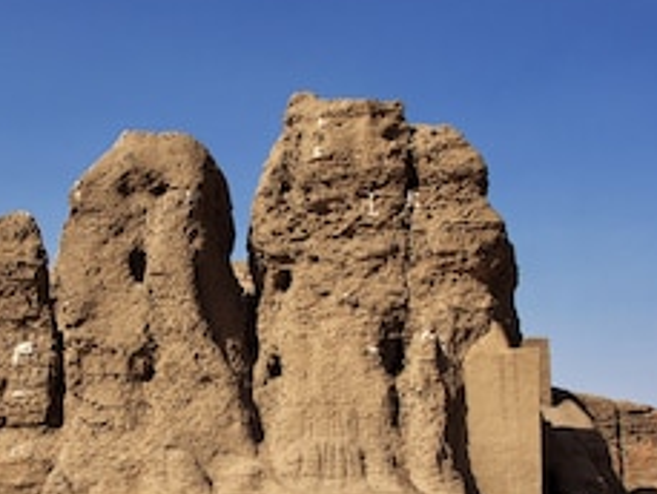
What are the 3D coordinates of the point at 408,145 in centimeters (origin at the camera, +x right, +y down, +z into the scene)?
(171, -218, 2848)

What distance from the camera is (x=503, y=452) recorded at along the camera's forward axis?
1033 inches

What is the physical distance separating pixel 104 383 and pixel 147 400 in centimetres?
102

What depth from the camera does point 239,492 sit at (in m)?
25.2

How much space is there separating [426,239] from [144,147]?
6479 millimetres

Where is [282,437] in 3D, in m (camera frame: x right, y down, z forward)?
(-0.95, 3.94, 26.30)

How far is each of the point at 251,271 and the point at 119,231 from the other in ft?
11.4

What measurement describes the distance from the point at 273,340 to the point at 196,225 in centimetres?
298

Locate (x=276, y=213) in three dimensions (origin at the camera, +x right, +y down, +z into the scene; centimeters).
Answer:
(-115, -71, 2849)

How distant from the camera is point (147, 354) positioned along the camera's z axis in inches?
1069

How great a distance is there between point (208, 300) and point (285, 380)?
2425 millimetres

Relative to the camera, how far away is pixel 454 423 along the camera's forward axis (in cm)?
2621

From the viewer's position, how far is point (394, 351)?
2720cm

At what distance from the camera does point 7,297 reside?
28750 millimetres

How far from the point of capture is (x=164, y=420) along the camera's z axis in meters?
26.4

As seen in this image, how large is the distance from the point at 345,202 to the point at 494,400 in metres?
5.33

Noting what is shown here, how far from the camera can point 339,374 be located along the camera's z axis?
2645cm

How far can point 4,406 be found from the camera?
92.9 ft
